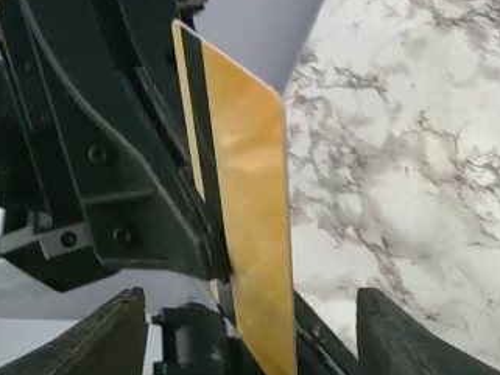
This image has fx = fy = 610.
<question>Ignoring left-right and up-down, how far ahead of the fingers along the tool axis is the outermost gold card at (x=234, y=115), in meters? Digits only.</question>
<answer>0.014</answer>
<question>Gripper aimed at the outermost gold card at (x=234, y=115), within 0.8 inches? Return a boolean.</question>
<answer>false</answer>
